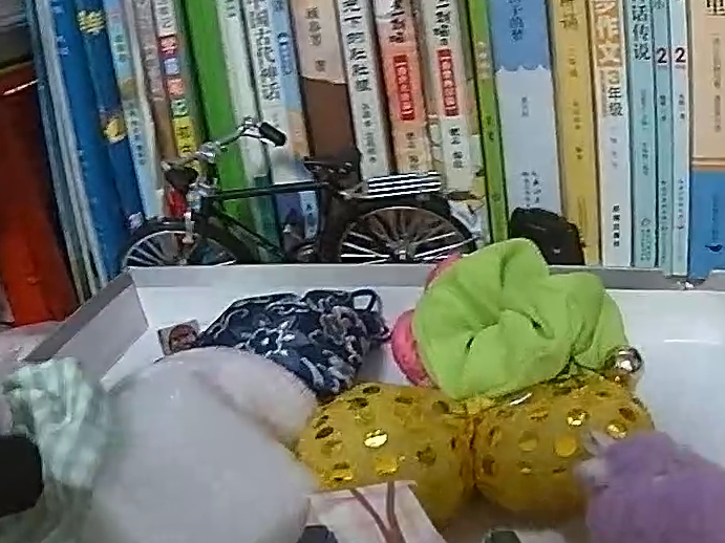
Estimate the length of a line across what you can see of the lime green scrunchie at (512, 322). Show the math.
Actual size ≈ 7.0 cm
Edges: (412, 342), (607, 291)
Apparent size = √((607 − 412)² + (342 − 291)²) = 202 px
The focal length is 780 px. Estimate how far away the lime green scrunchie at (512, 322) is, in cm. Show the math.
Distance = focal length × actual size ÷ apparent size = 780 × 7.0 ÷ 202 = 27.0 cm
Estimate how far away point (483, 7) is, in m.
0.333
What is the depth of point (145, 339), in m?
0.348
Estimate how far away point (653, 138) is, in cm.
35.1
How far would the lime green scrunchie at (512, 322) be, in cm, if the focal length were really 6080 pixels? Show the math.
Distance = focal length × actual size ÷ apparent size = 6080 × 7.0 ÷ 202 = 210.7 cm
